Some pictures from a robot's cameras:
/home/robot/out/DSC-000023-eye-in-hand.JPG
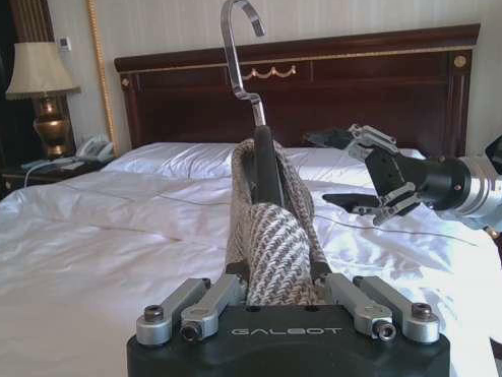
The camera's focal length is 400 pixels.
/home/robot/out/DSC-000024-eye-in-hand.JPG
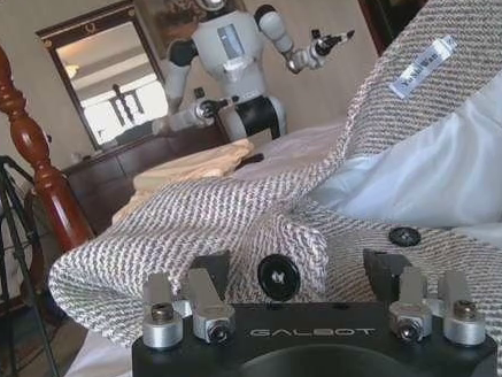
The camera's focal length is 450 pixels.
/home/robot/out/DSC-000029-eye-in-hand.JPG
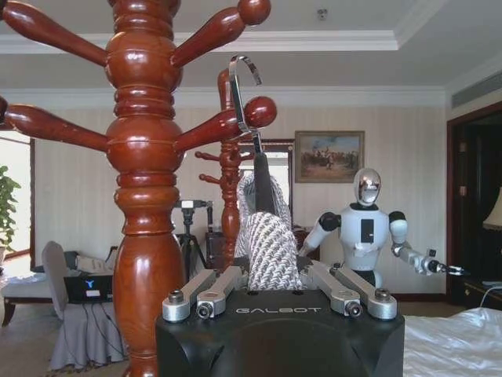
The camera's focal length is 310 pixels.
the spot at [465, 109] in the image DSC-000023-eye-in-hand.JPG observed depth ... 1.73 m.
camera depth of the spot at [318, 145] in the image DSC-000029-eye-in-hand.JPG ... 3.58 m.
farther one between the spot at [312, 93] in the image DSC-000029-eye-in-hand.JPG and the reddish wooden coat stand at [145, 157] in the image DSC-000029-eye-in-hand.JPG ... The spot at [312, 93] in the image DSC-000029-eye-in-hand.JPG.
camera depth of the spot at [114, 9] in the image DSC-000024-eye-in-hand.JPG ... 3.41 m.
